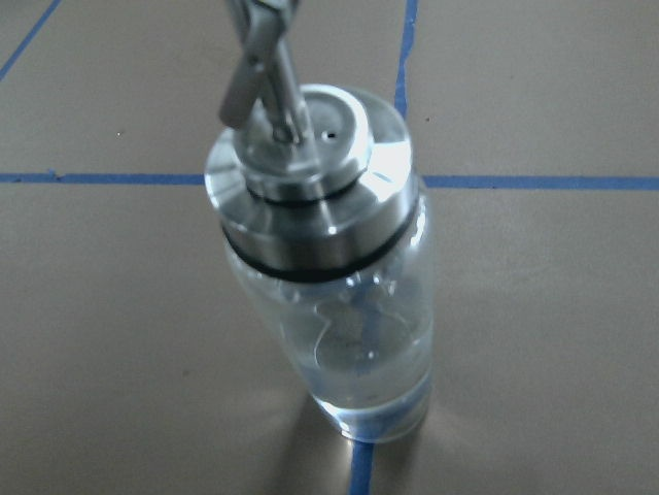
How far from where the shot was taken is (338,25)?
42.6 centimetres

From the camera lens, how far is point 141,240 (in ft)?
1.070

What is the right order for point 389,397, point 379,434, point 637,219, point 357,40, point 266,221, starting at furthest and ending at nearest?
1. point 357,40
2. point 637,219
3. point 379,434
4. point 389,397
5. point 266,221

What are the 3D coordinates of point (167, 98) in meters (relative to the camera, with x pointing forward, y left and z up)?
(0.408, 0.140, 0.126)

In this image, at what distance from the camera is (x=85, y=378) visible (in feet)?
0.905

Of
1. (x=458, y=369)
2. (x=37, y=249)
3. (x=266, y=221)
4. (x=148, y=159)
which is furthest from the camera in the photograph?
(x=148, y=159)

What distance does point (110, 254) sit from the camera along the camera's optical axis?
0.324 metres

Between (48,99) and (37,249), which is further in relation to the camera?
(48,99)

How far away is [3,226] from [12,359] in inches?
4.60

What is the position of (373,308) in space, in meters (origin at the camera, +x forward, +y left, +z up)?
(0.130, -0.012, -0.017)

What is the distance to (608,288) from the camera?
0.257 metres

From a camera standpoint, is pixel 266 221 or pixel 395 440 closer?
pixel 266 221

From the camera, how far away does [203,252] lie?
1.025 ft

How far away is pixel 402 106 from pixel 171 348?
0.234 meters

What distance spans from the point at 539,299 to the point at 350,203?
0.193 metres

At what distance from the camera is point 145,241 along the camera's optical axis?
0.325 m

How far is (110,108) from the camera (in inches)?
16.22

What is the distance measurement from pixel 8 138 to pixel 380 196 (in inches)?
16.94

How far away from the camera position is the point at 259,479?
232 millimetres

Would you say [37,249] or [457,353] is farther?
[37,249]

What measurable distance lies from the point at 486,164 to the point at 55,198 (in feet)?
1.041

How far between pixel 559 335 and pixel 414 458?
98 millimetres

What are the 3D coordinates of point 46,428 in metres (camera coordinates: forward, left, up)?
(0.263, 0.158, -0.101)
